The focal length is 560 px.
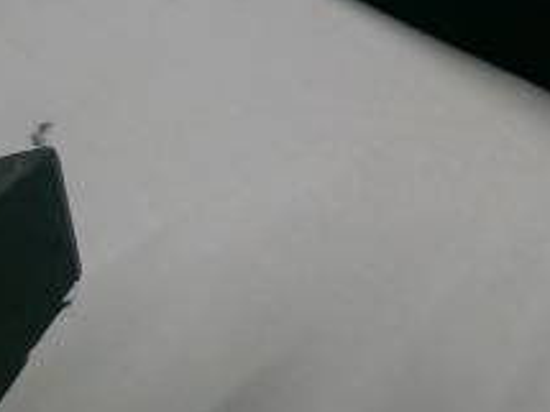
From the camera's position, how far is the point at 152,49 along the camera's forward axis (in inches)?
8.22

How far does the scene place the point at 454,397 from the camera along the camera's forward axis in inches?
4.77

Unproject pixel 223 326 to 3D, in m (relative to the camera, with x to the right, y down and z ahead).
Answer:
(-0.012, 0.028, 0.133)

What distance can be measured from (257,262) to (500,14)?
0.13 m

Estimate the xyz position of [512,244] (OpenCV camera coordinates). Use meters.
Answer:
(0.066, 0.011, 0.149)

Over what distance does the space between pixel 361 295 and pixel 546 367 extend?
4.7 cm

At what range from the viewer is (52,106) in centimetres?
18.6

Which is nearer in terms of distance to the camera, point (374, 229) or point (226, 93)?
point (374, 229)

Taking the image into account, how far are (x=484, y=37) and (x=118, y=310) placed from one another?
16.3 centimetres

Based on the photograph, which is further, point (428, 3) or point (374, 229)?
point (428, 3)

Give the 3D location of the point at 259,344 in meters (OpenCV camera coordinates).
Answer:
(-0.003, 0.032, 0.130)

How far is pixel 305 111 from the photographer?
0.19 m

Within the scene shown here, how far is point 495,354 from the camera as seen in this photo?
128mm

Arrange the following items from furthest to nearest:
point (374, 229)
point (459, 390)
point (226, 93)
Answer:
point (226, 93), point (374, 229), point (459, 390)

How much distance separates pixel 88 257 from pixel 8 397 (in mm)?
38

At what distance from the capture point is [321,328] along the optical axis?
0.436ft

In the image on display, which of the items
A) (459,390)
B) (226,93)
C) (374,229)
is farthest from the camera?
(226,93)

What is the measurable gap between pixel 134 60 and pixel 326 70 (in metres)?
0.07

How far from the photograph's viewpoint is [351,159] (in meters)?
0.17

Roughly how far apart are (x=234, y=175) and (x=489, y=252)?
0.08m

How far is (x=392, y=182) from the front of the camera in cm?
16.5

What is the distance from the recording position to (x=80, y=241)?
15.0 centimetres
